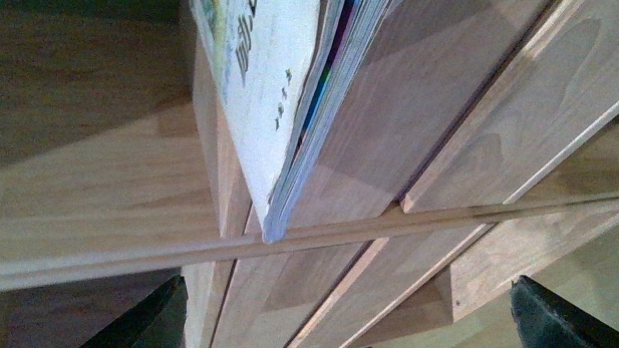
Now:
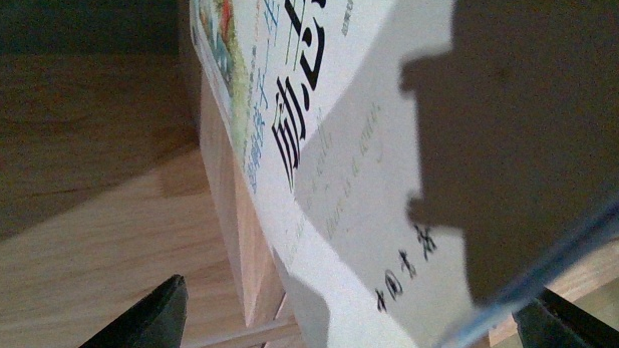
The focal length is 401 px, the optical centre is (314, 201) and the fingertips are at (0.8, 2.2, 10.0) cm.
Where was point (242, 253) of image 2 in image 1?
[219, 175]
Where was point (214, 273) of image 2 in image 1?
[198, 197]
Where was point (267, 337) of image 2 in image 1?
[238, 252]
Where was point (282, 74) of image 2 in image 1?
[240, 13]
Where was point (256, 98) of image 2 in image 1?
[228, 34]
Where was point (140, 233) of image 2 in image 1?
[140, 162]
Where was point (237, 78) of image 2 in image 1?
[218, 24]
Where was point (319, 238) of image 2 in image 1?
[255, 106]
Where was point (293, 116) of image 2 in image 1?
[245, 38]
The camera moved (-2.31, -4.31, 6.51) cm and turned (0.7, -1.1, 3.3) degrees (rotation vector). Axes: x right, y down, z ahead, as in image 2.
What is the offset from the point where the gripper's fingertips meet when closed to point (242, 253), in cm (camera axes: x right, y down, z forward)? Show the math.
Same point in image 1: (219, 175)
Lens distortion: small
Corrected for the turn = (219, 175) rotated by (-0.7, 1.1, -3.3) degrees = (226, 185)
Disparity in y = 185 - 253 = -68 px
Pixels from centre = 185 - 201 = -16 px
Depth = (focal length · move down - pixels from centre · move ahead) / disparity = (401 · (-4.31) - (-16) · 6.51) / (-68) = (-1728.31 - (-104.16)) / (-68) = -1624.15 / (-68) = 23.9 cm
Right of the camera = (x - centre x) · depth / focal length = (242 - 314) · 23.9 / 401 = -4.3 cm
Down from the camera = (y - centre y) · depth / focal length = (253 - 201) · 23.9 / 401 = 3.1 cm
Offset = (right, down, depth) - fingertips = (-4.3, 3.1, 23.9) - (0.8, 2.2, 10.0) = (-5.1, 0.9, 13.9) cm
Between the fingers? no
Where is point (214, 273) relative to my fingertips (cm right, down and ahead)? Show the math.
Same point in image 1: (198, 197)
Lens distortion: small
Corrected for the turn = (198, 197) rotated by (-0.7, 1.1, -3.3) degrees = (206, 208)
Disparity in y = 208 - 273 = -65 px
Pixels from centre = 208 - 201 = 7 px
Depth = (focal length · move down - pixels from centre · move ahead) / disparity = (401 · (-4.31) - 7 · 6.51) / (-65) = (-1728.31 - 45.57) / (-65) = -1773.88 / (-65) = 27.3 cm
Right of the camera = (x - centre x) · depth / focal length = (214 - 314) · 27.3 / 401 = -6.8 cm
Down from the camera = (y - centre y) · depth / focal length = (273 - 201) · 27.3 / 401 = 4.9 cm
Offset = (right, down, depth) - fingertips = (-6.8, 4.9, 27.3) - (0.8, 2.2, 10.0) = (-7.6, 2.7, 17.3) cm
Between the fingers? no
